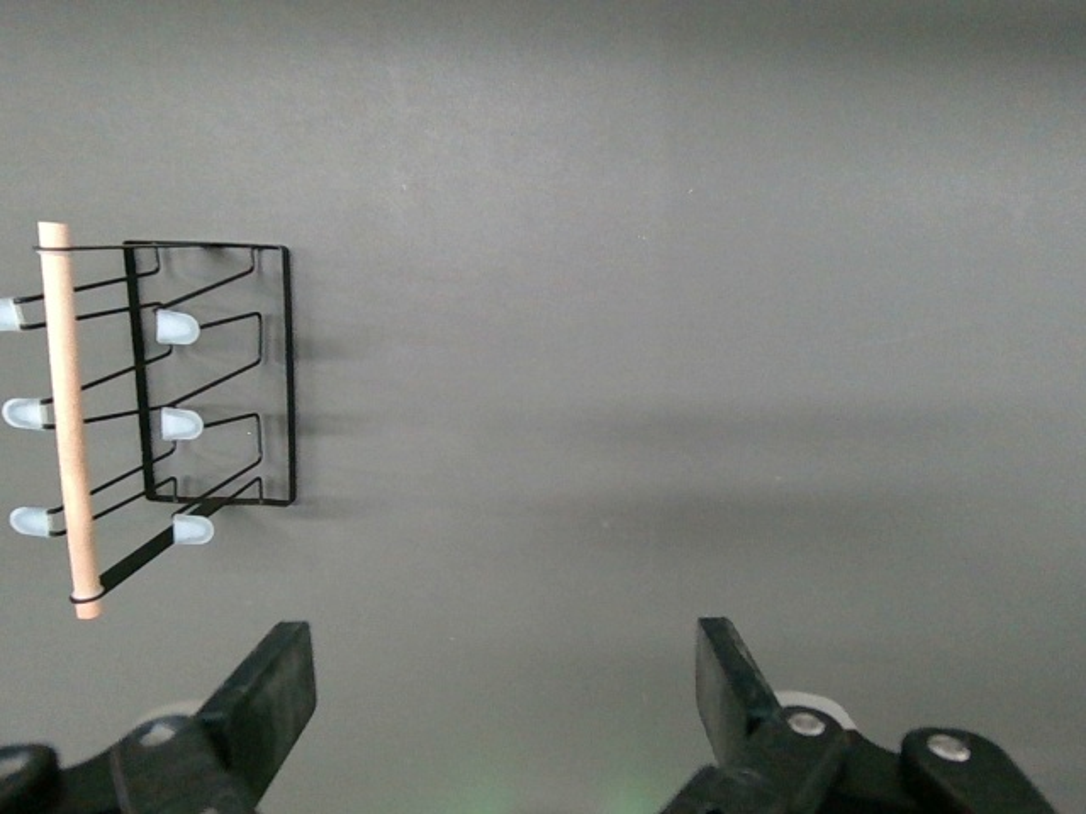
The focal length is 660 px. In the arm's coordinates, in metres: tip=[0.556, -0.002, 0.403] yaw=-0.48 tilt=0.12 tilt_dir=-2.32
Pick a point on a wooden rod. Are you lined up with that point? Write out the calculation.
Wooden rod: pixel (70, 424)
Going straight down, the gripper lands at: (550, 391)
Offset right in the image ~ -0.289 m
Offset up in the image ~ 0.013 m (measured in the arm's xy plane; from this camera angle, the point appears below the landing spot)
Image right, in the arm's axes = (cos(yaw), sin(yaw)) = (cos(-0.48), sin(-0.48)) = (0.887, -0.462)
Image up, in the arm's axes = (-sin(yaw), cos(yaw)) = (0.462, 0.887)
Move = offset right * image right + offset up * image up = -0.289 * (0.887, -0.462) + 0.013 * (0.462, 0.887) = (-0.250, 0.145) m
Goal = tip + move = (0.556, -0.002) + (-0.250, 0.145) = (0.306, 0.143) m
Length of the move = sqrt((-0.250)**2 + 0.145**2) = 0.289 m
Lined up (within 0.02 m)? 0.289 >= 0.02, so no
